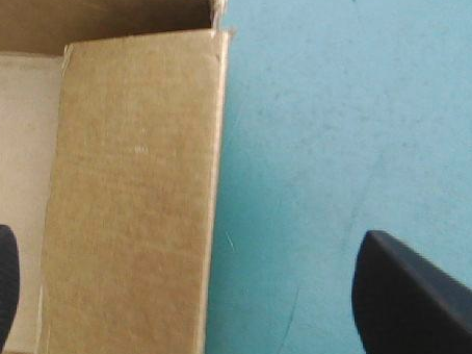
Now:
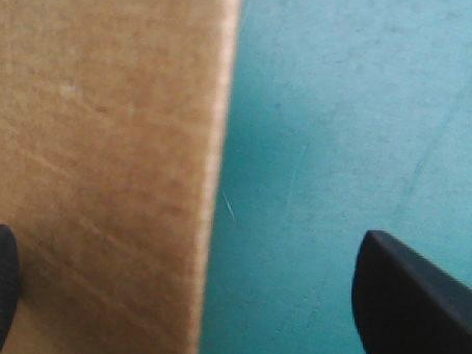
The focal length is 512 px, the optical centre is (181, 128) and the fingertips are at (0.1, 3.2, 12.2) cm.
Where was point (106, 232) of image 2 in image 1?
[162, 214]
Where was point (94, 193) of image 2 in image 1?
[154, 196]
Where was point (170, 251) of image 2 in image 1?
[196, 212]
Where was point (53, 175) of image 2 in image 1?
[129, 193]
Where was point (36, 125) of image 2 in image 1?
[119, 170]
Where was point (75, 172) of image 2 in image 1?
[143, 189]
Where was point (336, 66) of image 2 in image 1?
[295, 149]
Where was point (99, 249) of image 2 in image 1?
[157, 223]
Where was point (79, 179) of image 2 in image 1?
[146, 192]
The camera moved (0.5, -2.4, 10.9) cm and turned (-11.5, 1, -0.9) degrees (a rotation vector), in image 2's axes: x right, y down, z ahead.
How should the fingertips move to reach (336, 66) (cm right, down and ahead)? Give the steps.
Same point in image 1: (295, 149)
Lens distortion: small
Without the rotation = (295, 149) rotated by (11.5, -1, 0.9) degrees = (287, 47)
Disparity in x = 287 - 336 = -49 px
Pixels from centre = 287 - 181 = 106 px
Depth = (focal length * move right - pixels from centre * move ahead) / disparity = (512 * 0.5 - 106 * 10.9) / (-49) = (256 - 1155.4) / (-49) = -899.4 / (-49) = 18.4 cm
Right of the camera = (x - centre x) * depth / focal length = (336 - 181) * 18.4 / 512 = 5.6 cm
Down from the camera = (y - centre y) * depth / focal length = (66 - 128) * 18.4 / 512 = -2.2 cm
Offset = (right, down, depth) - fingertips = (5.6, -2.2, 18.4) - (0.1, 3.2, 12.2) = (5.5, -5.4, 6.2) cm
Between the fingers? no
